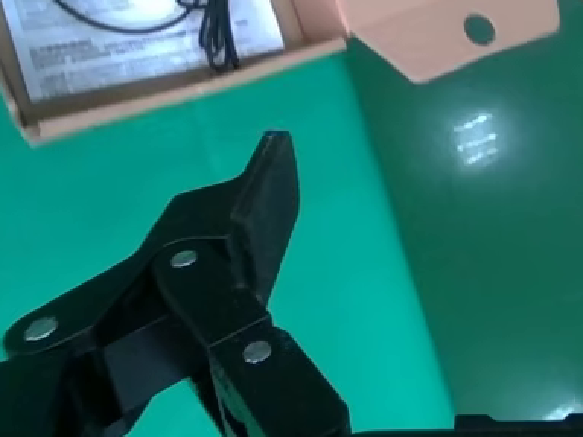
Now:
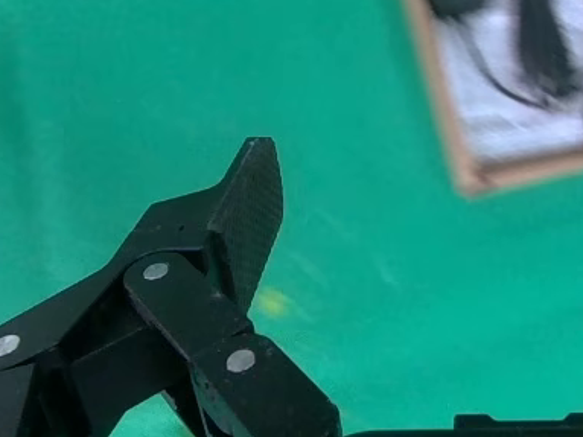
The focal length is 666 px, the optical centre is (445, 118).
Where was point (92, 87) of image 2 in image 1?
out of view
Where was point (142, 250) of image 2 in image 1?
on the gripper
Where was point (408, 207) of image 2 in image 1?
out of view
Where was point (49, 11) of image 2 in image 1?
out of view
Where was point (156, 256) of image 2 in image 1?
on the gripper
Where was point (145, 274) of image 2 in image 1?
on the gripper
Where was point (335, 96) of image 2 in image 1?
out of view
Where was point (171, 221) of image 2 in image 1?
on the gripper
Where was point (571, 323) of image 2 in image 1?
hidden
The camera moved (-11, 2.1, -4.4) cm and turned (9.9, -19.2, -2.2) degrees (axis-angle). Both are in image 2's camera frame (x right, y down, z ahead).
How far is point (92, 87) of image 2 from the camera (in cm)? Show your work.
Match in image 1: out of view, so can't triangulate
Depth ≈ 39.4 cm
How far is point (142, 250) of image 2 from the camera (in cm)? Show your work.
Match in image 1: it moves with the camera, so can't triangulate
Depth ≈ 10.6 cm
